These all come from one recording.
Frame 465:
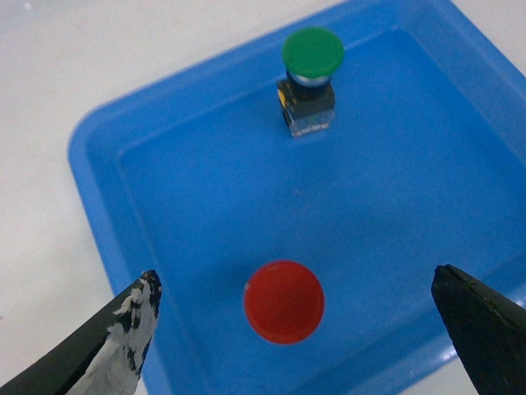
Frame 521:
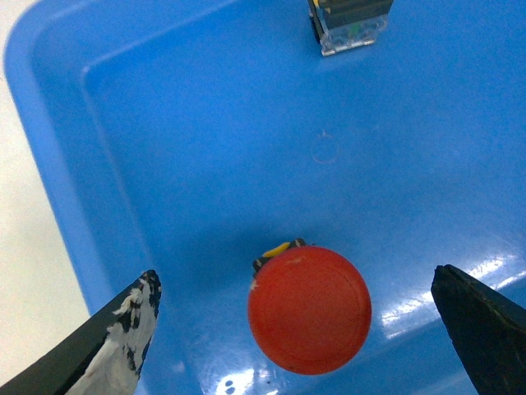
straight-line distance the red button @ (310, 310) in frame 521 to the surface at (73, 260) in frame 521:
0.114 m
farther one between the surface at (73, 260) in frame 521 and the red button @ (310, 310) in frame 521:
the surface at (73, 260) in frame 521
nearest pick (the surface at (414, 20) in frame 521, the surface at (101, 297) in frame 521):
the surface at (101, 297) in frame 521
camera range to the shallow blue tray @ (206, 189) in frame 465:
0.260 m
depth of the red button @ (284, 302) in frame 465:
0.159 m
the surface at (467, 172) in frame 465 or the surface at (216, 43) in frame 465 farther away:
the surface at (216, 43) in frame 465
